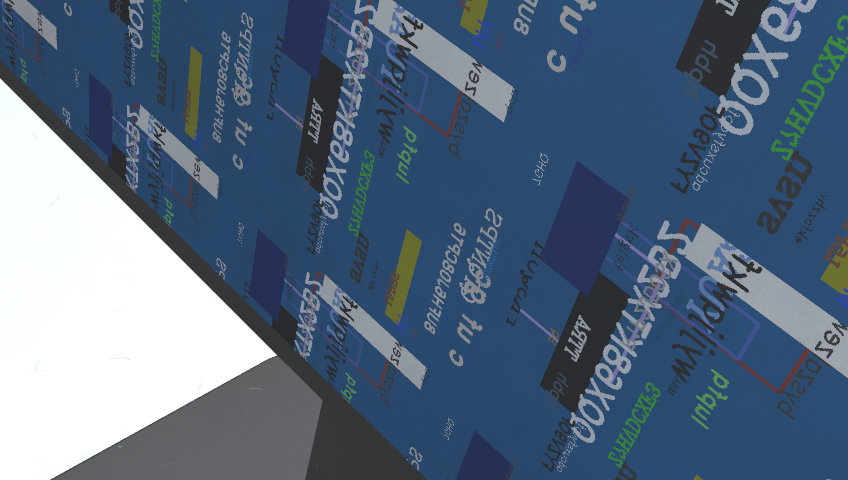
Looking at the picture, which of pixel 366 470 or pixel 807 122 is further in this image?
pixel 366 470

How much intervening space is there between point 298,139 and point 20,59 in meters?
0.17

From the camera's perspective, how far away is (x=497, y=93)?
9.76 inches

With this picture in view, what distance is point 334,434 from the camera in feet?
1.25

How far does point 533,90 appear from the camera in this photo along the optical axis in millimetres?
240

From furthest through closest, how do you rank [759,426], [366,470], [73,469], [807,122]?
[73,469] > [366,470] > [759,426] > [807,122]

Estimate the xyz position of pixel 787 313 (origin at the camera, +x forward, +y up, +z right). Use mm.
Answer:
(214, -15, 72)

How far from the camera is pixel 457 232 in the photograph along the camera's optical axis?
0.28 m

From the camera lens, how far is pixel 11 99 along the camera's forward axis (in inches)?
24.43

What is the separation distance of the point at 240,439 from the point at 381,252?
19.8cm

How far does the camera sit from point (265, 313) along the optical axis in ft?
1.19

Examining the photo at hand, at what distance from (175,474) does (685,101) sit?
31.0 centimetres

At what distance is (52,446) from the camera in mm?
459

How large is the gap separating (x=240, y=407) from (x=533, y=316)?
24.6 cm

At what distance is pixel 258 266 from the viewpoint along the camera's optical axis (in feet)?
1.16

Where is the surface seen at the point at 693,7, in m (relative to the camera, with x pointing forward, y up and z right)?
(0.203, 0.044, 0.051)

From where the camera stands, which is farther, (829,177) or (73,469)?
(73,469)

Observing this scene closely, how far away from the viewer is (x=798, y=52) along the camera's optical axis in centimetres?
19.2

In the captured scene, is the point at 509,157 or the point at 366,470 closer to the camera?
the point at 509,157

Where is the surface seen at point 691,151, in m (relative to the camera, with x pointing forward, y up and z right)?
(0.216, 0.018, 0.054)

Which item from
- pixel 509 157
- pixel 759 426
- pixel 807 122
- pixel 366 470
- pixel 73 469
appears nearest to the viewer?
pixel 807 122

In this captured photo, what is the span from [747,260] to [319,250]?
145mm

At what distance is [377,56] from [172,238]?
0.15 metres
